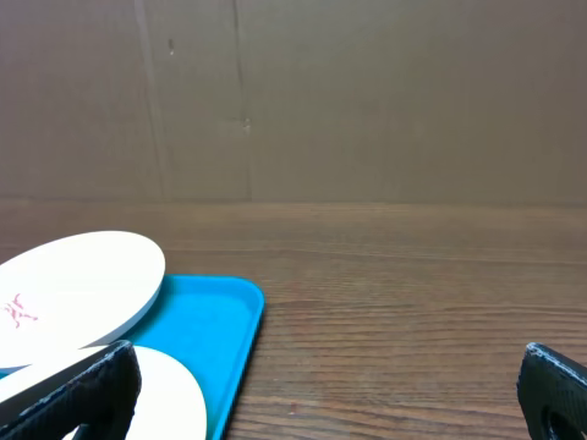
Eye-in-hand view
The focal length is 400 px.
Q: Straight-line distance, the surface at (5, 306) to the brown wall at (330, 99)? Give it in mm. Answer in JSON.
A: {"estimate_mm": 446}
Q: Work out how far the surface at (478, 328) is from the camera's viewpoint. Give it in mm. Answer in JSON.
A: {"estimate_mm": 351}
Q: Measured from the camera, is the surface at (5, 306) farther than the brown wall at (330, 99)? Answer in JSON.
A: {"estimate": false}
